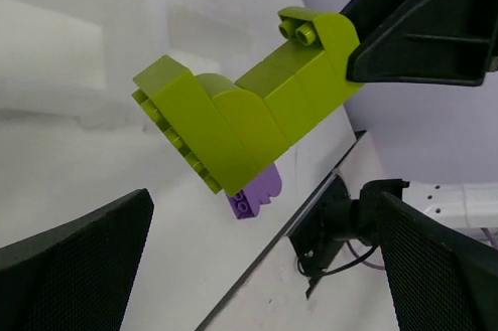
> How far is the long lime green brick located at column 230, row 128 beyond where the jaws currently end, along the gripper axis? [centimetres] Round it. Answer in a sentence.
The approach depth from the fingertips to the long lime green brick located at column 230, row 128 is about 3 centimetres.
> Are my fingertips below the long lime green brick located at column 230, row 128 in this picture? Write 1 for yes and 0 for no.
1.
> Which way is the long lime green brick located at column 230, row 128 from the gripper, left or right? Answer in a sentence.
The long lime green brick located at column 230, row 128 is positioned to the gripper's left.
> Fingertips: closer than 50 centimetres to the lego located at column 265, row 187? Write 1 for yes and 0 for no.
1
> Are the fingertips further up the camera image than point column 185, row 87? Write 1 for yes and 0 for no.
0.
